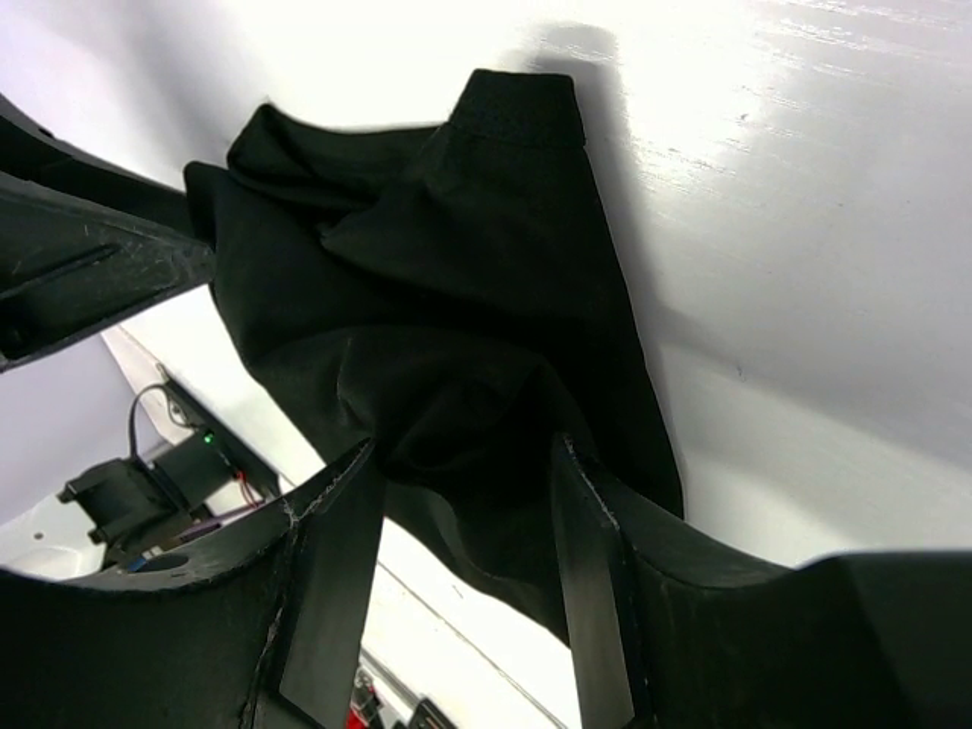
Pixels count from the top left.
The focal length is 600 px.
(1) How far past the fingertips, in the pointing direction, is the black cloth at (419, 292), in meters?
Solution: 0.048 m
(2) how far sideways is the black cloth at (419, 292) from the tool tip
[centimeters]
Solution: left: 1.5 cm
